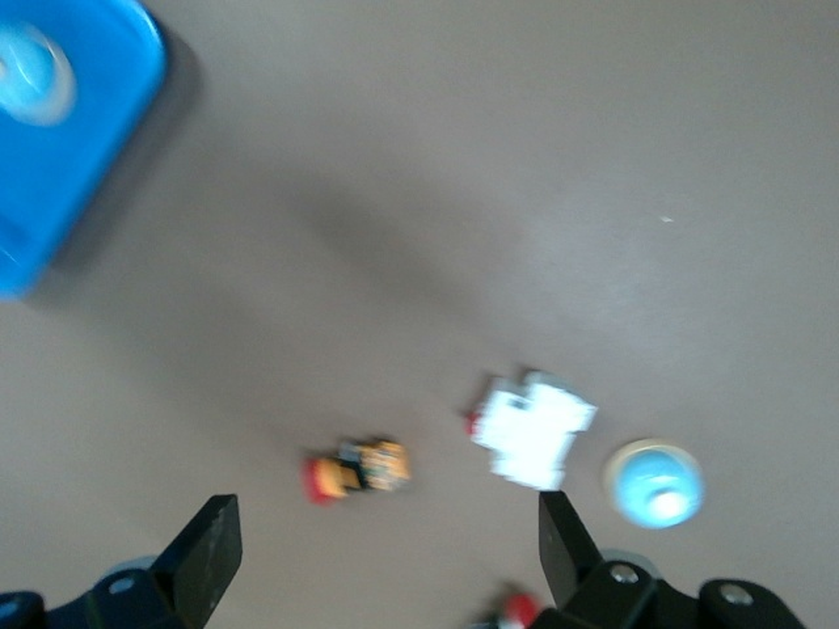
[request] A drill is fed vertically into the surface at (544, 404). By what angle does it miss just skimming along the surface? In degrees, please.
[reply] 87 degrees
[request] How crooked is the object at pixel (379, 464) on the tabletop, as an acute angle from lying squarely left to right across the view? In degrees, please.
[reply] 14 degrees
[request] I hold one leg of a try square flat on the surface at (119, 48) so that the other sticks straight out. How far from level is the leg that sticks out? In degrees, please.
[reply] 88 degrees
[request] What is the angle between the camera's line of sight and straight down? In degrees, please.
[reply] 12 degrees
